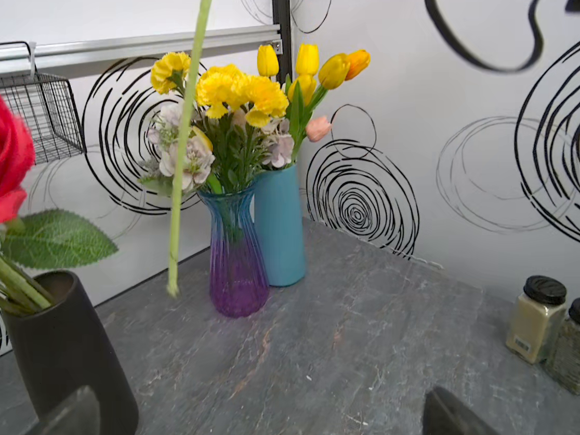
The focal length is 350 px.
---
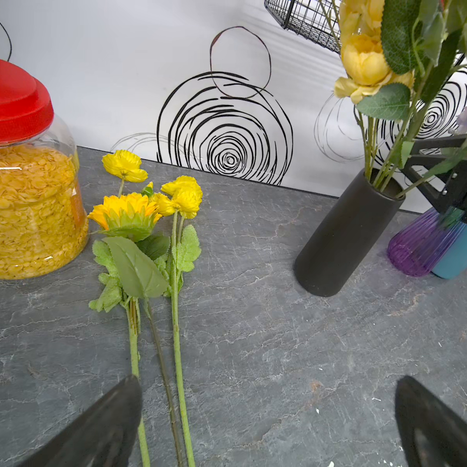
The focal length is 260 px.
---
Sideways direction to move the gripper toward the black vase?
right
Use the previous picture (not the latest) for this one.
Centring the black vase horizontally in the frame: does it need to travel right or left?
right
